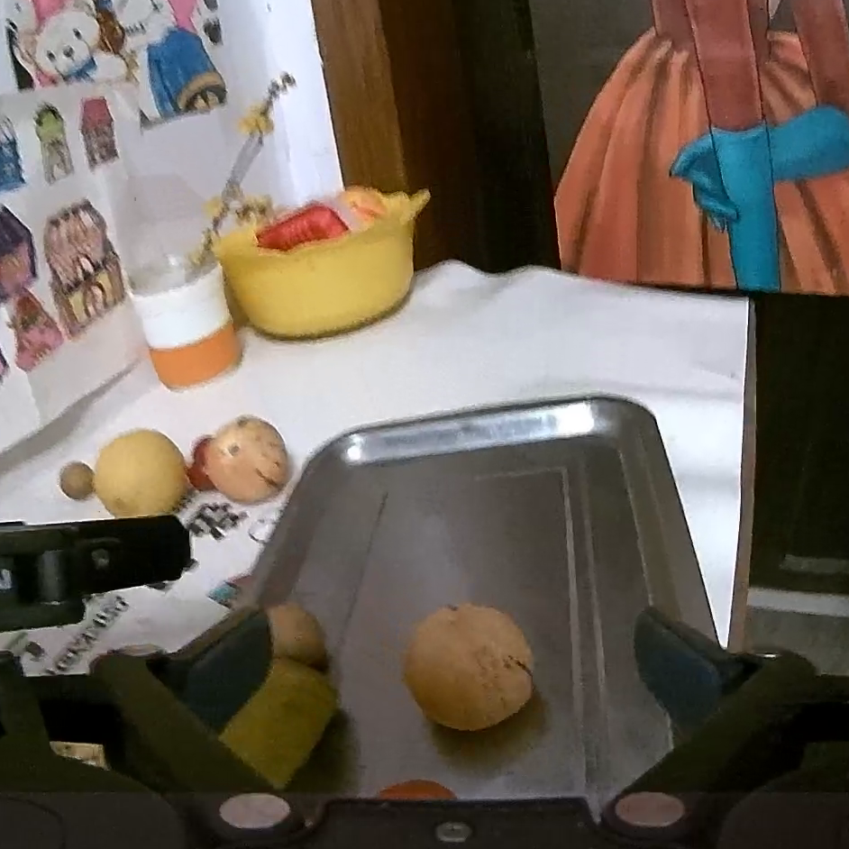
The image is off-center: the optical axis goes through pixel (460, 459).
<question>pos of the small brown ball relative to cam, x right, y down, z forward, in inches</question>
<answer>(-2.6, 2.9, 10.5)</answer>
